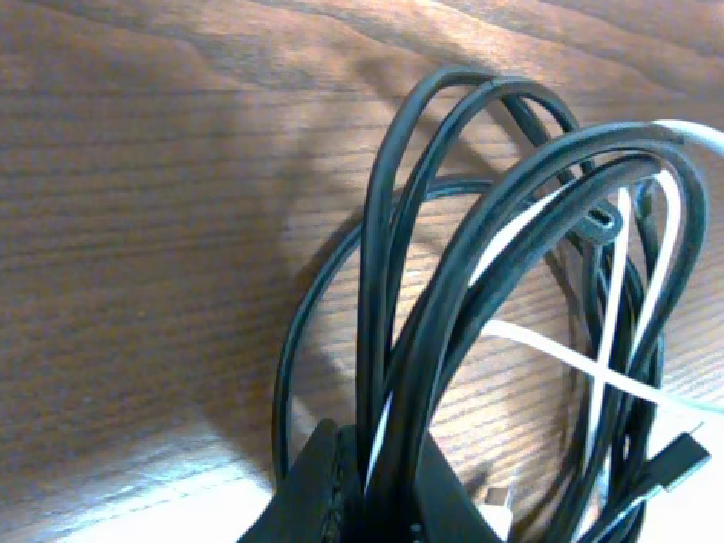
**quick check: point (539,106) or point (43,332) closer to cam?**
Point (43,332), I think.

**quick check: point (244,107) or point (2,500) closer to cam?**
Point (2,500), I think.

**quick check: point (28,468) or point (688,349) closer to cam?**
Point (28,468), I think.

